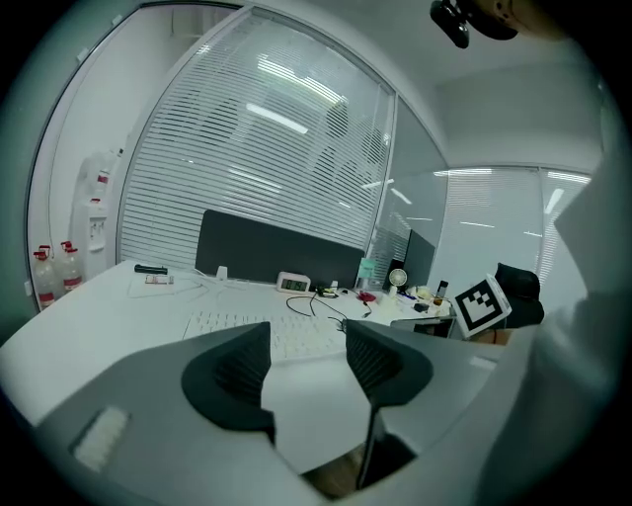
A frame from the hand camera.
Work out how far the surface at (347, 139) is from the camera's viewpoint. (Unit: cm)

72.2

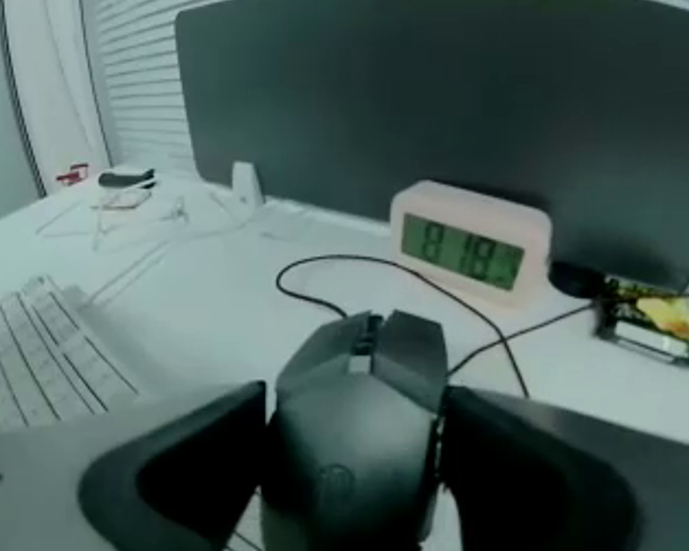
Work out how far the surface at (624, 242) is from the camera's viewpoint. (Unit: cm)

24.1

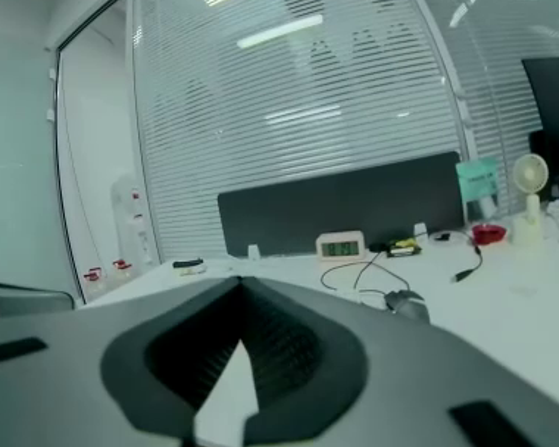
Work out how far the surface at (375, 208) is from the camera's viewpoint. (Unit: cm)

66.7

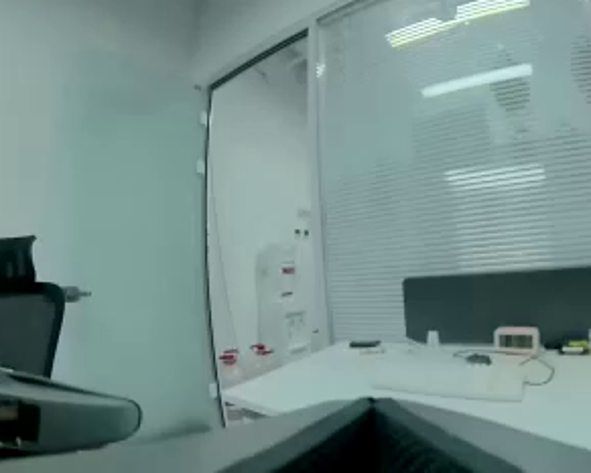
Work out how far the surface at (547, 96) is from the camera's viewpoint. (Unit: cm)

79.1

